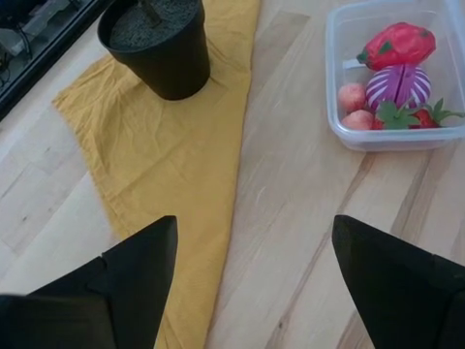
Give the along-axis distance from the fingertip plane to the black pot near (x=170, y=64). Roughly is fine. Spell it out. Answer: two hundred fifty-nine millimetres
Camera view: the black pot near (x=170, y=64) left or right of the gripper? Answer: left
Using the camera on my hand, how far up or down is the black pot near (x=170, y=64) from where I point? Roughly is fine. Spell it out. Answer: up: fifty-five millimetres
